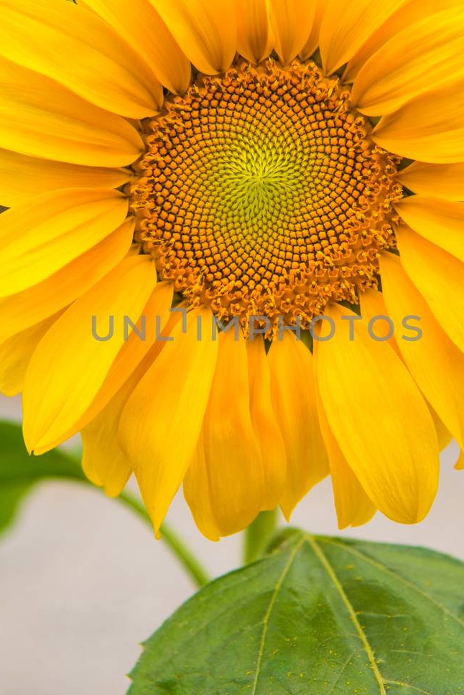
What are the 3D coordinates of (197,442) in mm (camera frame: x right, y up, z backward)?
(-12, -33, -372)

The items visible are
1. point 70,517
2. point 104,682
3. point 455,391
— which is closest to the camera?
point 455,391

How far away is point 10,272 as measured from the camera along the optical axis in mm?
358

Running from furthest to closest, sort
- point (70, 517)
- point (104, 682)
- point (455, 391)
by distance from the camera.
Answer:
point (70, 517) > point (104, 682) > point (455, 391)

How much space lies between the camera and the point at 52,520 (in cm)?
178

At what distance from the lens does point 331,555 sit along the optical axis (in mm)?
448

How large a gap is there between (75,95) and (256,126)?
0.07 metres

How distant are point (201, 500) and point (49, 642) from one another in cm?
113

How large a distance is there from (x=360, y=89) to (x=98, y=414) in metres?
0.15

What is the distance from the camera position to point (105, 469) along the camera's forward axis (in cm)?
38

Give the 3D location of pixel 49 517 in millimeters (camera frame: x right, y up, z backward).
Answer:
(-302, -282, -1791)

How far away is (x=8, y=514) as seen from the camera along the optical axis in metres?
0.58

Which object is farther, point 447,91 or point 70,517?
point 70,517

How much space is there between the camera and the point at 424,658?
39 centimetres

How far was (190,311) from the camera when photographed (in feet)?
1.31

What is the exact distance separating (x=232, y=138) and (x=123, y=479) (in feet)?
0.44

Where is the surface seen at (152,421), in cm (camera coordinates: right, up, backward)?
(-3, -3, -37)

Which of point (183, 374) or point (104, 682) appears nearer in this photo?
point (183, 374)

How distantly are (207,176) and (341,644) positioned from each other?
7.1 inches

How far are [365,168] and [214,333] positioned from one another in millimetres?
84

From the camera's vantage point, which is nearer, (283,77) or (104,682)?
(283,77)

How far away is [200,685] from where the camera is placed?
391 millimetres

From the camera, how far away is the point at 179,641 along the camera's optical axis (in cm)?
41
